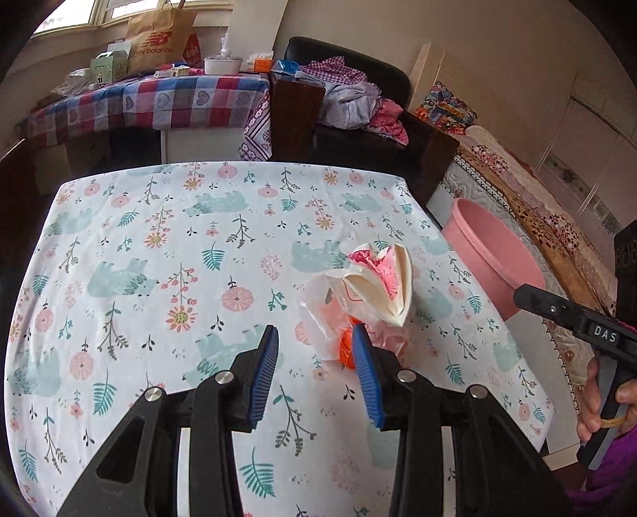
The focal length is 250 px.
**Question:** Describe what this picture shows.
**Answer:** A black gripper with blue-lined jaws reaches toward a crumpled plastic bag and wrappers on a cloth-covered table, with a chair piled with clothes, a bed and a second table behind it, and a hand holding a black device at the right.

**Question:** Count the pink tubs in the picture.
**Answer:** There is one pink tub.

**Question:** Straight-line distance, the floral tablecloth at (159, 238) to the pink bin at (489, 254)? A rough figure will do. Use a full sentence.
**Answer:** Between the floral tablecloth at (159, 238) and the pink bin at (489, 254), the distance is 37 cm.

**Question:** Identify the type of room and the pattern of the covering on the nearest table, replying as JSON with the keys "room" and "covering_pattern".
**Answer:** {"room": "bedroom or living area in a home", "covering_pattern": "flowers, leaves and animal shapes on white"}

